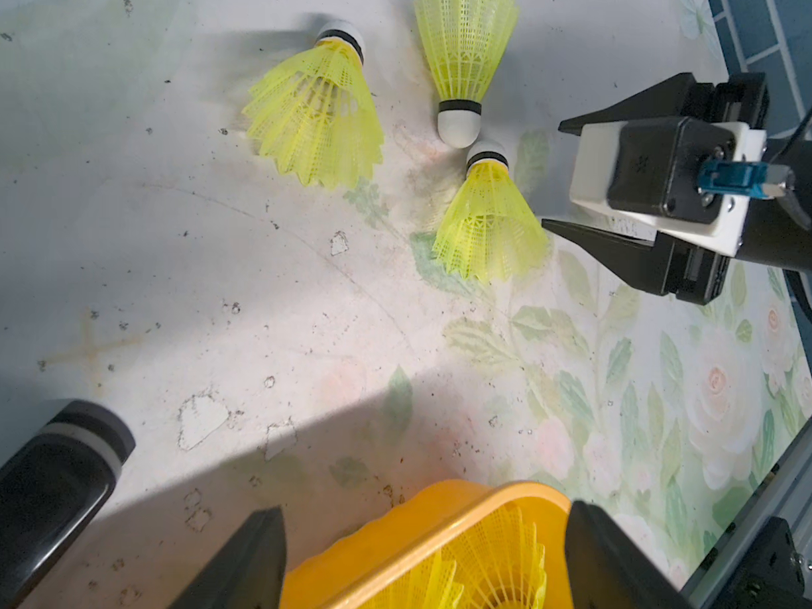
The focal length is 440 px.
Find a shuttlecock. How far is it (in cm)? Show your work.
Pixel: (317, 129)
Edges: (251, 124), (371, 98)
Size in the image = sqrt((371 - 251)^2 + (124 - 98)^2) = 123 px
Physical size: about 5.7 cm
Depth = focal length * physical size / size in the image = 440 * 5.7 / 123 = 20.4 cm
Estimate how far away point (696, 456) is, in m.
0.380
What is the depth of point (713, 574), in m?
0.365
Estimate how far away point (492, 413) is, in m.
0.271
